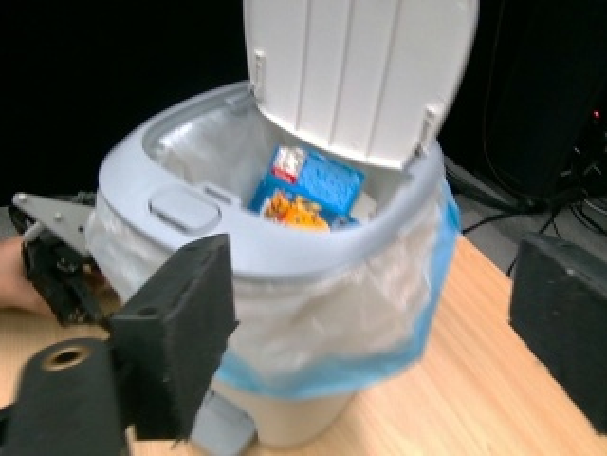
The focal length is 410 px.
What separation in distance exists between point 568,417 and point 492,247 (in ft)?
4.058

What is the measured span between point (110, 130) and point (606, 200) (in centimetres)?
204.1

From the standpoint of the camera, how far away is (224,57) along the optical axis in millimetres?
1338

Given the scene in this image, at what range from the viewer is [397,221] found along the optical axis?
22.1 cm

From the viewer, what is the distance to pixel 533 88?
1462mm

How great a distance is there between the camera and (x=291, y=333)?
0.216 meters

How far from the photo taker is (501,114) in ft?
5.238

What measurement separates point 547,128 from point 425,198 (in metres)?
1.535

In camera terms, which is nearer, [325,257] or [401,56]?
[325,257]

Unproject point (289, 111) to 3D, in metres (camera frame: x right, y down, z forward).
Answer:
(-0.011, -0.094, 0.335)

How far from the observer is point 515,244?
5.079 feet

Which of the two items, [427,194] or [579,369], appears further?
[427,194]

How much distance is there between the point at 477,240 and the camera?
1.562 m

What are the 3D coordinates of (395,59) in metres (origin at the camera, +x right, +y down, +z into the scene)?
(0.061, -0.110, 0.266)

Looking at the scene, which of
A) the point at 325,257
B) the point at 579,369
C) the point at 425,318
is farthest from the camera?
the point at 425,318

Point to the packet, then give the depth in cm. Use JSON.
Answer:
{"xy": [310, 189], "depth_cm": 35.9}

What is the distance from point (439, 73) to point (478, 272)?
35.2 cm

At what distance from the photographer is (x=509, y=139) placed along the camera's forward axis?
161.0 centimetres
